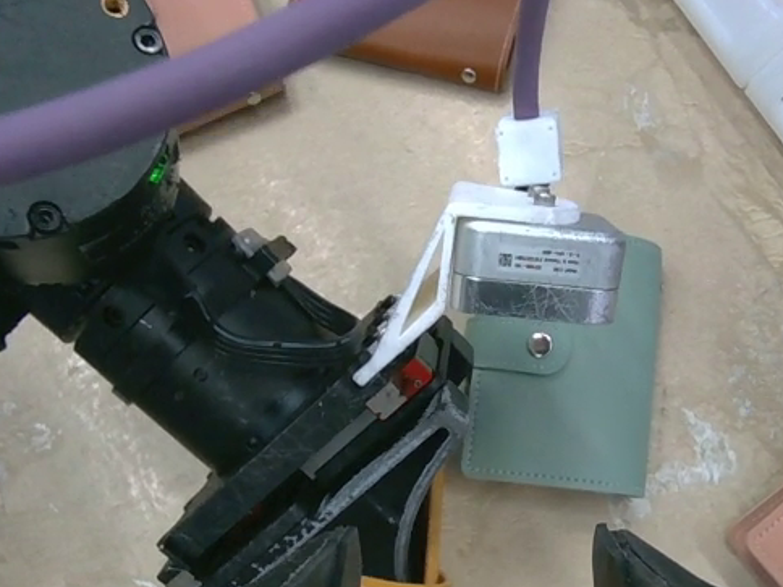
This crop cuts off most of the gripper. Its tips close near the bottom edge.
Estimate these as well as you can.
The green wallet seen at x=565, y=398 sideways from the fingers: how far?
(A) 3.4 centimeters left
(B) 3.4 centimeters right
(B) 3.4 centimeters right

